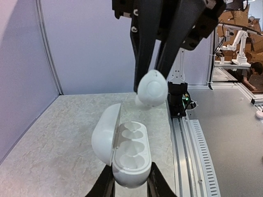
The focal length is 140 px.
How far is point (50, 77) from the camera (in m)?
0.865
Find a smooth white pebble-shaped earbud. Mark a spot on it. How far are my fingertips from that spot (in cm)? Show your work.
Where the fingertips would meet: pixel (130, 169), depth: about 9.3 cm
Smooth white pebble-shaped earbud: pixel (152, 88), depth: about 7.1 cm
Ahead = object depth - fingertip depth = 7.1 - 9.3 = -2.2 cm
Right of the fingertips: about 1.1 cm
Down from the fingertips: about -5.7 cm
Distance = sqrt(ahead^2 + right^2 + down^2) = sqrt((-2.2)^2 + 1.1^2 + (-5.7)^2) = 6.2 cm
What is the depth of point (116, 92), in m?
0.903
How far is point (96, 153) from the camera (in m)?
0.073
